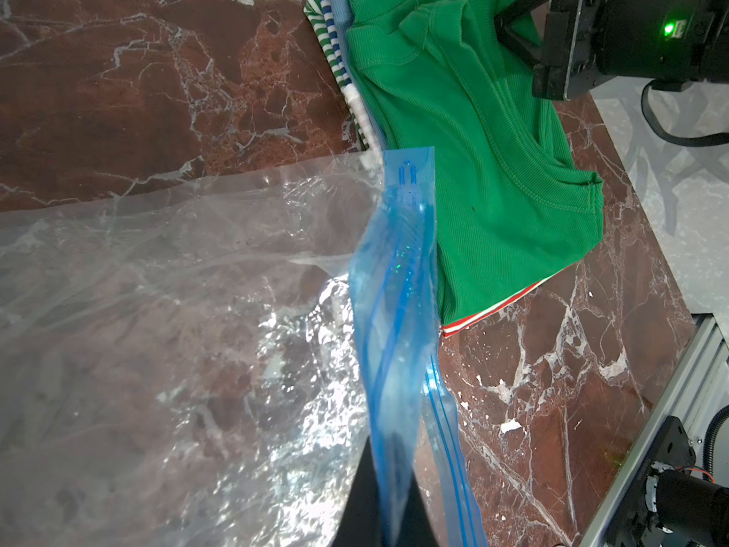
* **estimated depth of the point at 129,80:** 0.234 metres
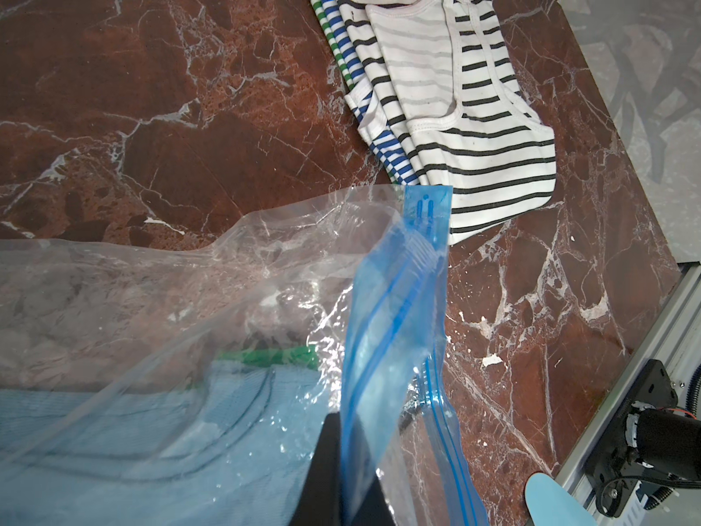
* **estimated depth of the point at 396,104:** 0.268 metres
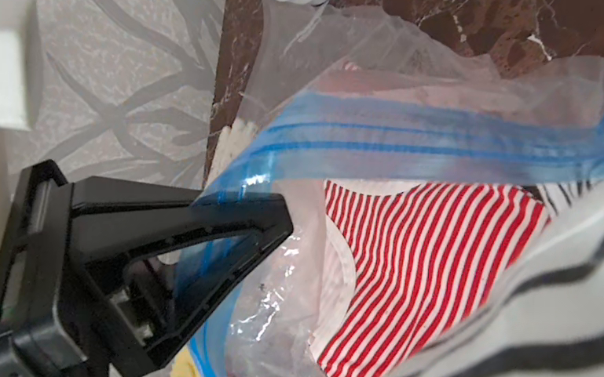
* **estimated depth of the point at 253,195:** 0.200 metres
